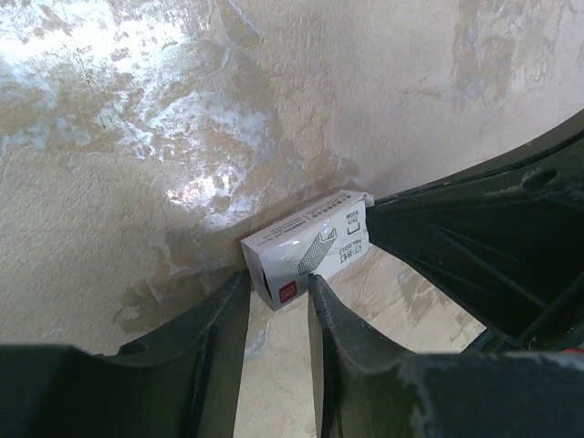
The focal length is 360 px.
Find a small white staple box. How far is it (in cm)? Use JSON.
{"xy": [321, 239], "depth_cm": 14.8}
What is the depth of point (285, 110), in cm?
14.6
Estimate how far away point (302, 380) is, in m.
0.197
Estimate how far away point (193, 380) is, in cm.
6.4
